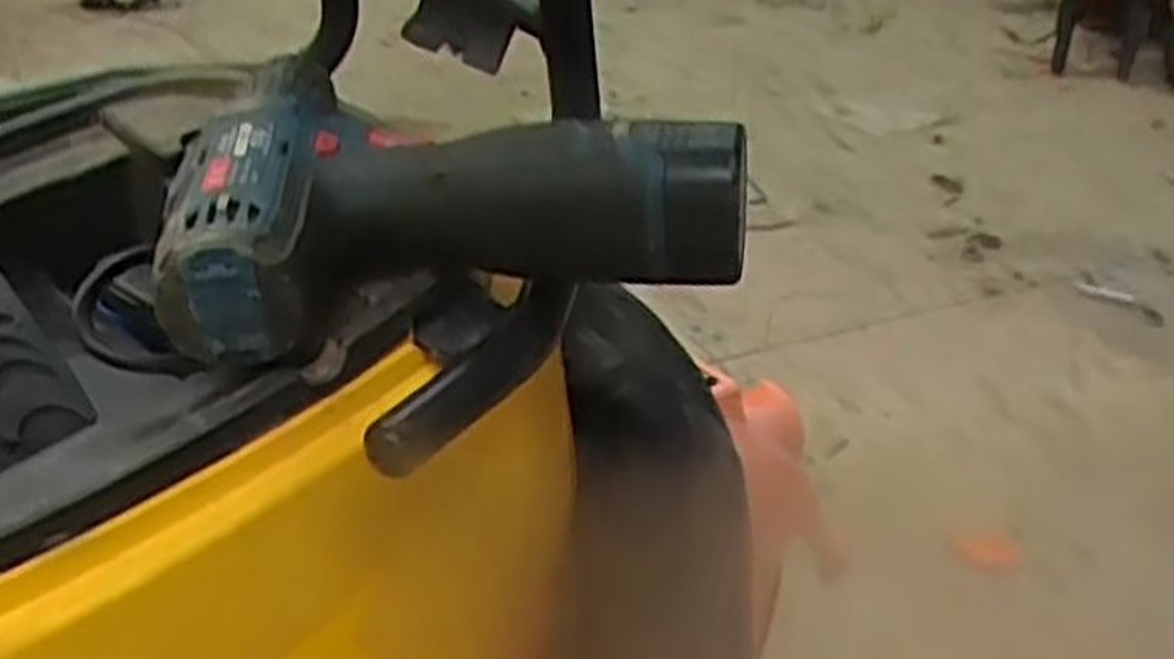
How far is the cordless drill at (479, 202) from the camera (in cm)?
41.6
